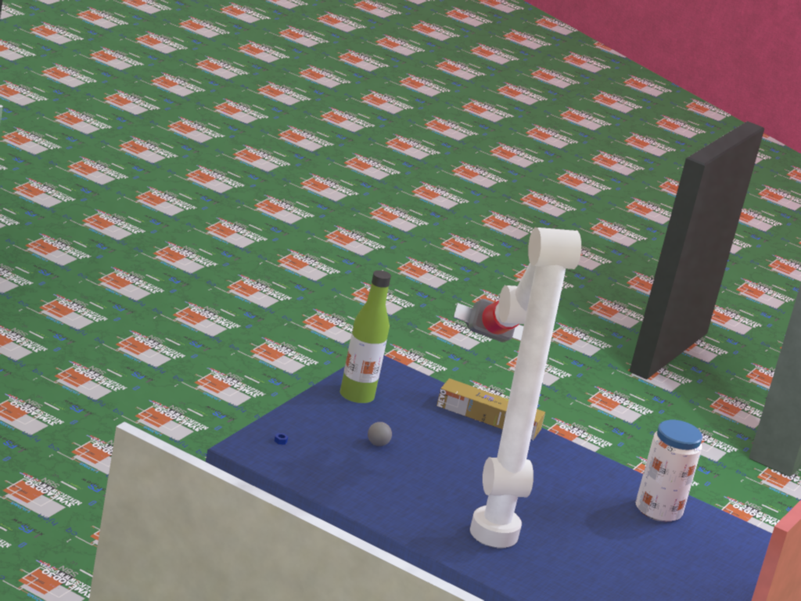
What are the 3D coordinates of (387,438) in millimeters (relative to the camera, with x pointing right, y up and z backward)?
(-21, -226, -3898)

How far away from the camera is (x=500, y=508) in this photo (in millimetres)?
3688

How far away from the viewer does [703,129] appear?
7.265 metres

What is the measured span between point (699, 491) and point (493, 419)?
1.346 metres

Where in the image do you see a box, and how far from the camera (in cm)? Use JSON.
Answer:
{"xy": [479, 404], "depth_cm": 404.5}

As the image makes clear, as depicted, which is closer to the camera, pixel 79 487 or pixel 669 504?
pixel 669 504

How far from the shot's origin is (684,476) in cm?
383.5

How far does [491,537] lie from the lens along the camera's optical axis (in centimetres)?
369.4

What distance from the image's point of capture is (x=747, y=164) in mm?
5729

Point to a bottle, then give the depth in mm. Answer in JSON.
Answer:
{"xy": [368, 343], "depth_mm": 3983}

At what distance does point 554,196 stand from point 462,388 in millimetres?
2570

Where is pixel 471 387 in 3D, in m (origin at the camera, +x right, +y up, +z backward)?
(0.121, -0.149, -4.082)

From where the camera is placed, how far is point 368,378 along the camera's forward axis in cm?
401.4

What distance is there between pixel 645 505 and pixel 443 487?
13.09 inches

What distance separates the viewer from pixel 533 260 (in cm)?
354.4

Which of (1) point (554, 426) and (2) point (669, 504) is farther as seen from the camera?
(1) point (554, 426)

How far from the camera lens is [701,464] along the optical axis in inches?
211.96

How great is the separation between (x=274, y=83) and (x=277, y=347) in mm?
1623

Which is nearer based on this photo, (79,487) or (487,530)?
(487,530)
